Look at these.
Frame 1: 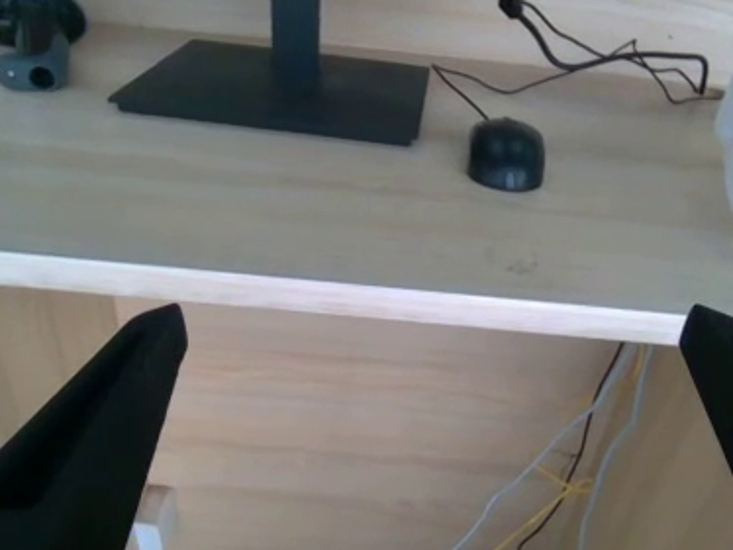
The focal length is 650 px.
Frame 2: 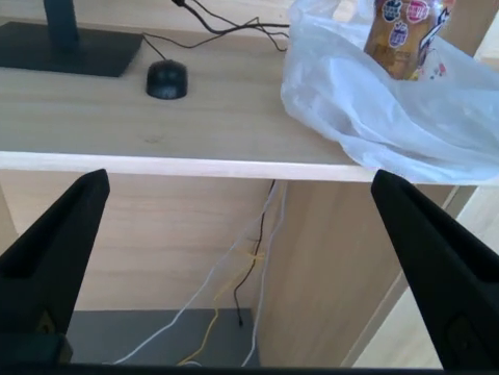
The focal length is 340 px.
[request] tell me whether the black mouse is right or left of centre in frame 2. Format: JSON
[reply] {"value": "left"}
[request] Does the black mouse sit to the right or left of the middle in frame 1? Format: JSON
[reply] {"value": "right"}
